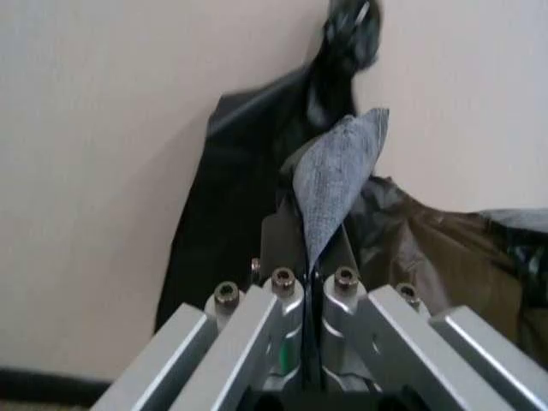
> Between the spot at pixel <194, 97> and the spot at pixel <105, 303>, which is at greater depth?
spot at pixel <105, 303>
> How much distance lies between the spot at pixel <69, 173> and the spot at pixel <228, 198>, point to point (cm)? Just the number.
21.1
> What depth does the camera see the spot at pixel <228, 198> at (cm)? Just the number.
34.0
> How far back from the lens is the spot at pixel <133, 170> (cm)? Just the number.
37.3
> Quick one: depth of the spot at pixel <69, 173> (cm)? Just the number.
35.6
